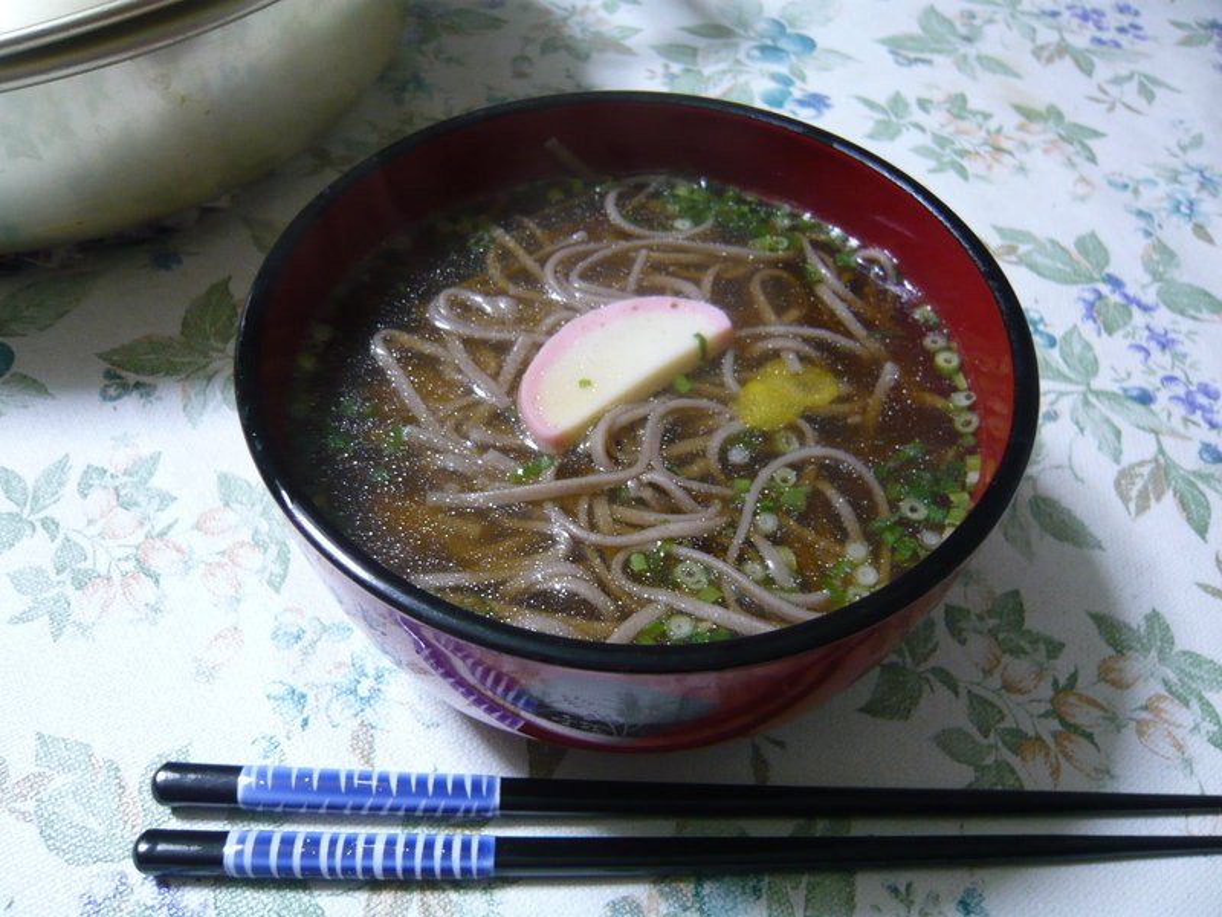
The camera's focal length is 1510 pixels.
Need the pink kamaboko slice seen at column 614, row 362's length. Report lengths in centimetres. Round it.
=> Roughly 5 centimetres at its longest.
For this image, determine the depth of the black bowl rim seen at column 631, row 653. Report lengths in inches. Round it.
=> Somewhere near 9 inches.
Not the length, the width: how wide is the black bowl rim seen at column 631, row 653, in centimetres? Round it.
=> That'd be about 13 centimetres.
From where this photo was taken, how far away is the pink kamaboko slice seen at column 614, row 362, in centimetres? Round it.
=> Looks like 32 centimetres.
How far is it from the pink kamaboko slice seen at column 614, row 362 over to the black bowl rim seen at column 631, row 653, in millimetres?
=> It's about 97 millimetres.
